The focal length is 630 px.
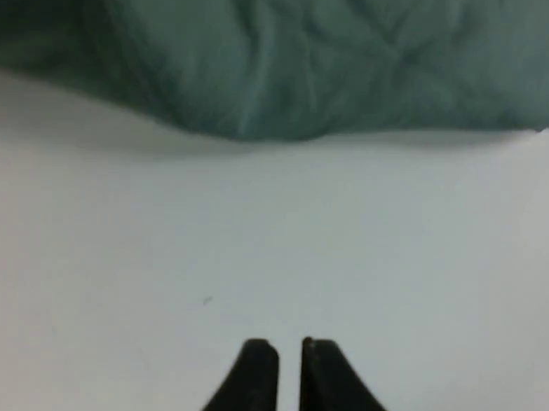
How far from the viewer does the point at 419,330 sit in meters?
0.279

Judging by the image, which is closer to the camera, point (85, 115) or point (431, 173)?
point (85, 115)

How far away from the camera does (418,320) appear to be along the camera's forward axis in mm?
278

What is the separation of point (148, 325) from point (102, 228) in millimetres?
37

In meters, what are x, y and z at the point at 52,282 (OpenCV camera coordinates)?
(-0.068, 0.024, 0.195)

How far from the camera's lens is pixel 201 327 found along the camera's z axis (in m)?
0.224

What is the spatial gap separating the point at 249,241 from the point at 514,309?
0.511ft

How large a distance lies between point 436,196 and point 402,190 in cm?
2.0

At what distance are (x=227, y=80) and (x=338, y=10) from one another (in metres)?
0.059

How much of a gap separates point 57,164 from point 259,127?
66 mm

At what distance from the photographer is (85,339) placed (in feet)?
0.664

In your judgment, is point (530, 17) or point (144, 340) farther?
point (530, 17)

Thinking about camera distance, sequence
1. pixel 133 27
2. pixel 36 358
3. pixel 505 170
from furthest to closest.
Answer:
pixel 505 170 > pixel 36 358 > pixel 133 27

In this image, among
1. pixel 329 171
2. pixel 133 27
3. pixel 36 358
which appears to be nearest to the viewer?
pixel 133 27

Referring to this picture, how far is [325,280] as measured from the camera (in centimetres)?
25.0

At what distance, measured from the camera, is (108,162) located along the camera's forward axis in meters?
0.201

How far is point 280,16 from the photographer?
219 millimetres

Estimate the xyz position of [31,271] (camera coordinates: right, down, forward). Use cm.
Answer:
(-7.4, 2.0, 19.2)

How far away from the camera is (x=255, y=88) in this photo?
20.9 centimetres

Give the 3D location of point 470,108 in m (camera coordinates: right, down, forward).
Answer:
(0.081, -0.040, 0.263)

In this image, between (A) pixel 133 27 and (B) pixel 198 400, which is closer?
(A) pixel 133 27

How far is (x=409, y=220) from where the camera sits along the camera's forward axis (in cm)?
27.0

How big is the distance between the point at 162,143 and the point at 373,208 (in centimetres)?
9.5
